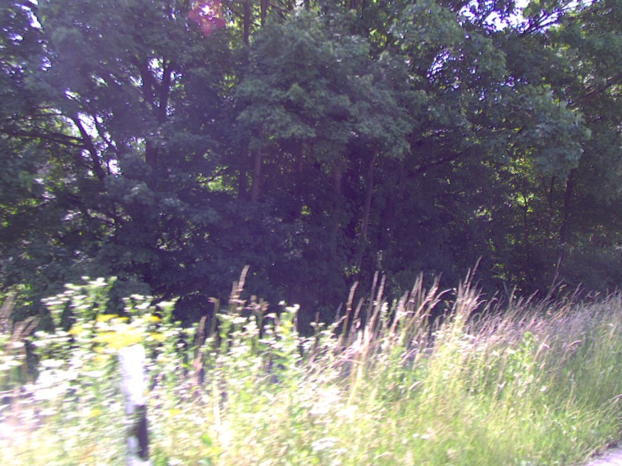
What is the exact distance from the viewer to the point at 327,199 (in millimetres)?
13094

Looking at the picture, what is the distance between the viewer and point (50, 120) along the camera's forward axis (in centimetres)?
1462

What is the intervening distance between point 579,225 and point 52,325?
1983 centimetres

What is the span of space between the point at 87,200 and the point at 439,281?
10.1 m

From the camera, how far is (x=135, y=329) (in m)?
9.11

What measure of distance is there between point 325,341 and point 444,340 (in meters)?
2.36

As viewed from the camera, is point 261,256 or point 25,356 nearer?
point 25,356

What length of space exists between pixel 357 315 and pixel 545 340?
5945 mm

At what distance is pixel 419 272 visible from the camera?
14086mm

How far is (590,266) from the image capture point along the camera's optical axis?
22388mm

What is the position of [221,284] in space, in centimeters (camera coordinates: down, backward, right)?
(93, -1046, -167)

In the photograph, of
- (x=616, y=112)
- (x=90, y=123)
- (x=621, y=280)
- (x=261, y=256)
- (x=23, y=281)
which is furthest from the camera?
(x=621, y=280)

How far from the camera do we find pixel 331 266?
44.1ft

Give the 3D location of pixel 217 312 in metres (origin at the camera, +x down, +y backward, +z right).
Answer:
(1.47, -10.63, -1.79)

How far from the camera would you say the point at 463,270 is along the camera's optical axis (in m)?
16.7

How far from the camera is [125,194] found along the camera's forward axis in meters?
8.36

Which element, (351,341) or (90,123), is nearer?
(351,341)

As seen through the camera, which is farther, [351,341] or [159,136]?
[351,341]

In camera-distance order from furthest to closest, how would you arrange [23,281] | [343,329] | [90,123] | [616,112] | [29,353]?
1. [616,112]
2. [90,123]
3. [343,329]
4. [23,281]
5. [29,353]

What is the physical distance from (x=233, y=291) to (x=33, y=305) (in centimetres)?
336

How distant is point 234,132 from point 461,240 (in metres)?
11.0

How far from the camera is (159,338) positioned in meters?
9.81

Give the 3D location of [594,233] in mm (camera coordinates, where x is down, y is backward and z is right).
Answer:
(28, -23188, 11547)
